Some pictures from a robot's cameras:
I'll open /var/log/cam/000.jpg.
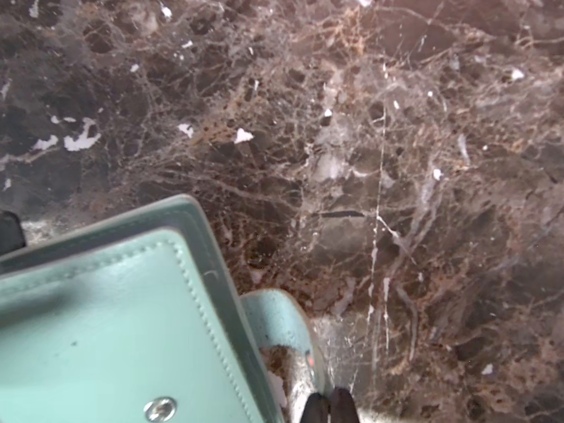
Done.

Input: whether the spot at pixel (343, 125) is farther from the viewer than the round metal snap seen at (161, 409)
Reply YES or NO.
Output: YES
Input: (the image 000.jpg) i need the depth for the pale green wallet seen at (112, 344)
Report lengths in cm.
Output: 10.4
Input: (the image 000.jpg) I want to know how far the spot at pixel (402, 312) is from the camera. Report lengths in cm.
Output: 13.0
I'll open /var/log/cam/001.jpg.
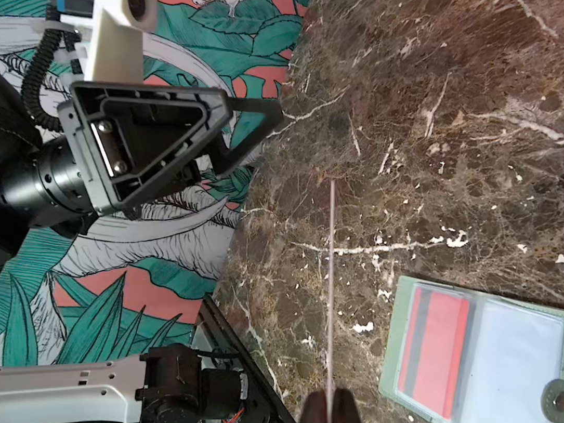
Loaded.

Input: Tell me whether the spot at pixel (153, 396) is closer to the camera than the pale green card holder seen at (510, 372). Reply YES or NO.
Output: NO
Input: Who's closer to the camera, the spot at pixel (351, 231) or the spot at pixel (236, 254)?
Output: spot at pixel (351, 231)
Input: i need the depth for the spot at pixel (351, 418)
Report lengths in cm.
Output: 7.8
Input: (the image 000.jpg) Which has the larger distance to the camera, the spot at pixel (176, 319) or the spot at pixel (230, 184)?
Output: spot at pixel (230, 184)
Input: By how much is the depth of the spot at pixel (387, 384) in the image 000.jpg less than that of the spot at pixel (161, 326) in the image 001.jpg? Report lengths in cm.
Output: 68.3
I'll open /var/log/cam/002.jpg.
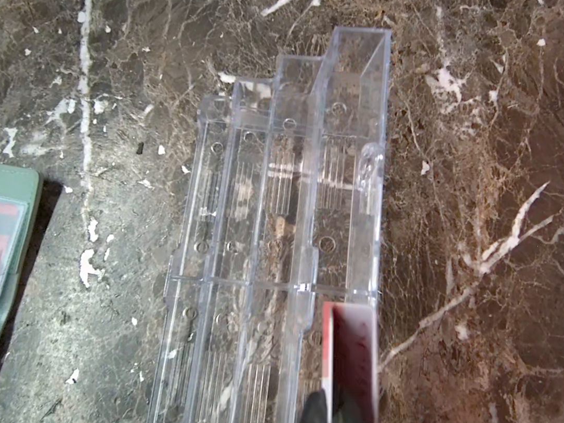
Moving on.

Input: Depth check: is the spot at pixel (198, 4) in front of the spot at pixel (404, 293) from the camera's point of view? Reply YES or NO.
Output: NO
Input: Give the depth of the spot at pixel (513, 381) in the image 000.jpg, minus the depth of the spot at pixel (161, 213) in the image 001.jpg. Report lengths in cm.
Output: -66.4
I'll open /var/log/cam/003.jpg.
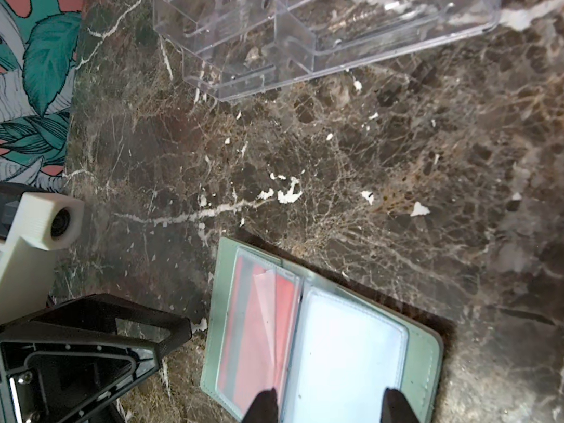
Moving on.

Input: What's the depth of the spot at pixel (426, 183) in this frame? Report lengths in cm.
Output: 14.6
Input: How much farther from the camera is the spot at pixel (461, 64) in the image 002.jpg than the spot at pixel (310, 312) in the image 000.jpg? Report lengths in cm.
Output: 9.9
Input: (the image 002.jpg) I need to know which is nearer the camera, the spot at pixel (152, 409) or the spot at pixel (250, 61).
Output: spot at pixel (152, 409)
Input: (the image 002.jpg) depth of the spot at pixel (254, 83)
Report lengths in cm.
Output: 24.7
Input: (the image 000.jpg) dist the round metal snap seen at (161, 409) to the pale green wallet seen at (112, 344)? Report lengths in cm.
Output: 2.6
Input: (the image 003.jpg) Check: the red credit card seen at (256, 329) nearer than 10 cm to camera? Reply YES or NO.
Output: NO
